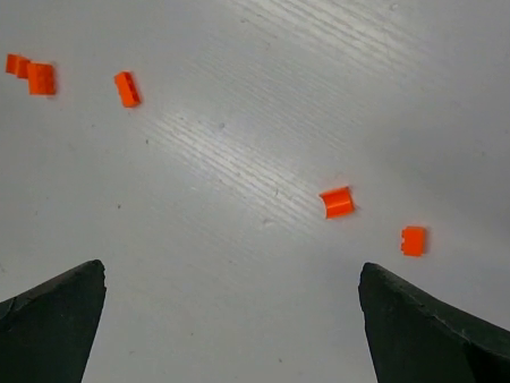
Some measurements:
**Question:** If a scanner read the photo column by column starting from the right, which would it reach first: the tiny orange plastic brick at <414, 247> or the small square orange plastic brick at <41, 73>?
**Answer:** the tiny orange plastic brick

**Question:** From the camera's viewpoint, would 'go left of the tiny orange plastic brick at <414, 247>' be a good hint for finding the small square orange plastic brick at <41, 73>?
**Answer:** yes

